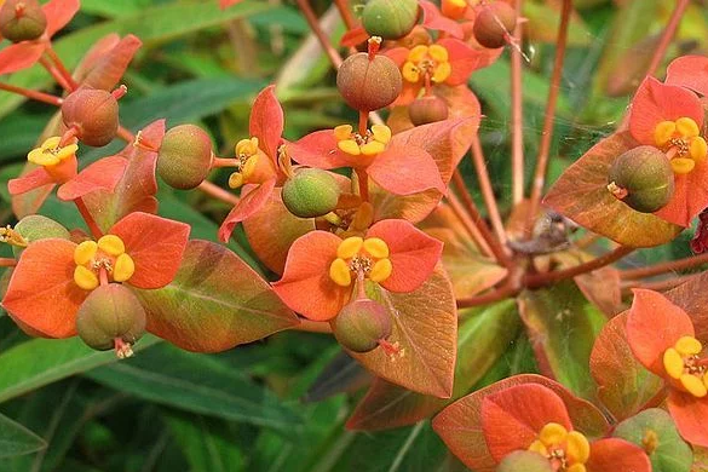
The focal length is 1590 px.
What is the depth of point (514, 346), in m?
0.158
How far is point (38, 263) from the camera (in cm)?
12.5
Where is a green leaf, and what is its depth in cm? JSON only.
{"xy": [194, 391], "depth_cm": 19.5}
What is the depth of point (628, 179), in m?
0.126
